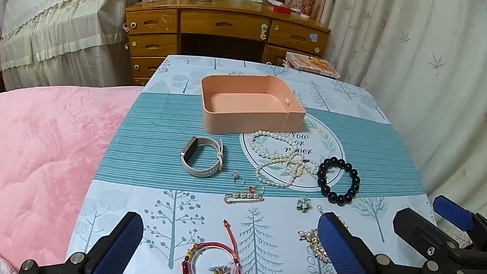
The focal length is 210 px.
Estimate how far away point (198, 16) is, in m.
0.92
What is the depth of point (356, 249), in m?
0.07
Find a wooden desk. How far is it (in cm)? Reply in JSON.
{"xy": [226, 28], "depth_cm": 97.0}
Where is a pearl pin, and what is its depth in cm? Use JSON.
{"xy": [243, 197], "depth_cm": 27.5}
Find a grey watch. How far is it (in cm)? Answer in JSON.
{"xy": [201, 157], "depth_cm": 31.7}
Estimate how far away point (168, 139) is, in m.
0.34
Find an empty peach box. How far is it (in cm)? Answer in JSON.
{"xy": [249, 104], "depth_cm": 41.5}
